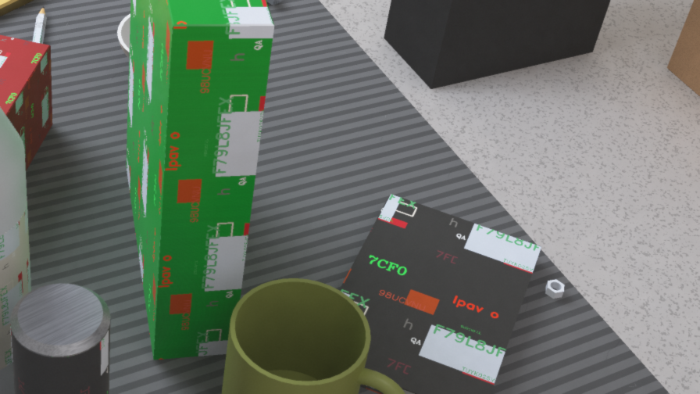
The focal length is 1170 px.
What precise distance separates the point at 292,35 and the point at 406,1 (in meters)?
1.186

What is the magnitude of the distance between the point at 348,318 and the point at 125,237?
8.62 inches

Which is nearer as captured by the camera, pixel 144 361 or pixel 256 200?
pixel 144 361

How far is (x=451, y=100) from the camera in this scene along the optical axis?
2.244 m

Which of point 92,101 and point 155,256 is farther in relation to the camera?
point 92,101

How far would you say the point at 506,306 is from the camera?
858 millimetres

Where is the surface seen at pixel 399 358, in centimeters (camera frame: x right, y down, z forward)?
(3.4, 11.1, 80.5)

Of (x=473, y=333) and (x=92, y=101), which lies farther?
(x=92, y=101)

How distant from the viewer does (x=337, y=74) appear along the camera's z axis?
106.7cm

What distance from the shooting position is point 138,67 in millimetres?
797

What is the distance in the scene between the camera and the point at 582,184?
2112 millimetres

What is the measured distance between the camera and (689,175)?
217.9 cm

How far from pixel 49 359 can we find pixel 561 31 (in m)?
1.867

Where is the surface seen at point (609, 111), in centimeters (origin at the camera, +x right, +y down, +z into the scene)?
(51.0, -16.8, 229.6)

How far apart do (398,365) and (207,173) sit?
0.682ft

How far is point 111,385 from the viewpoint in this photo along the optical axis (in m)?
0.769

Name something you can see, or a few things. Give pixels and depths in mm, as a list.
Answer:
- book (438, 298): 854 mm
- nut (556, 286): 898 mm
- box (194, 160): 678 mm

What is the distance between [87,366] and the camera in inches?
24.87
